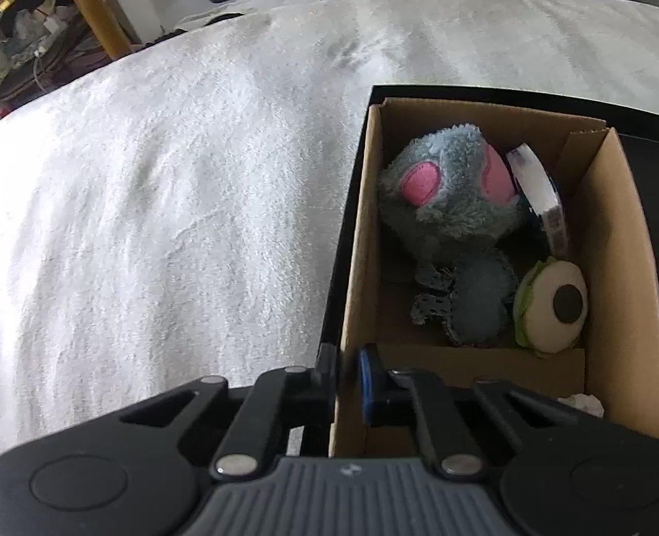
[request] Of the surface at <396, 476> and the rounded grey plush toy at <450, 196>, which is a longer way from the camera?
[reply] My answer is the rounded grey plush toy at <450, 196>.
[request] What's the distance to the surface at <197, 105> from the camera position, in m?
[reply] Close to 0.396 m.
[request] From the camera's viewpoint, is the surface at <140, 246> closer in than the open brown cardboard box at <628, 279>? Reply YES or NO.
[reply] NO.
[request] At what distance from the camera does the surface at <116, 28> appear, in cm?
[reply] Close to 75.9 cm.
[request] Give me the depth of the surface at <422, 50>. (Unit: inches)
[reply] Looks like 14.3 in.
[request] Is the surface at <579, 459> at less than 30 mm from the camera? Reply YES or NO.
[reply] NO.
